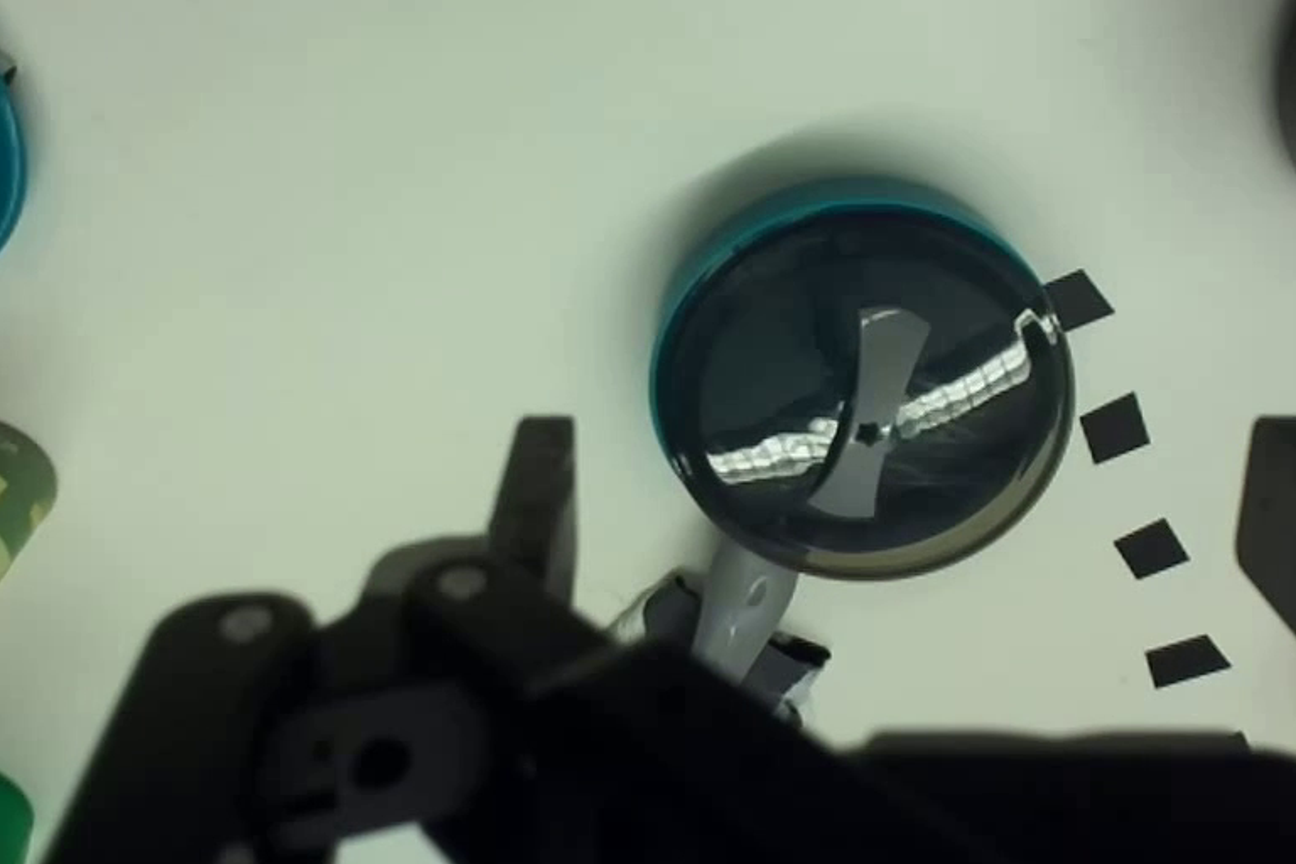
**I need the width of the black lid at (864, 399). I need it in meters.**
0.111 m

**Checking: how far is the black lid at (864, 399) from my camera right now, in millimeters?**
335 mm

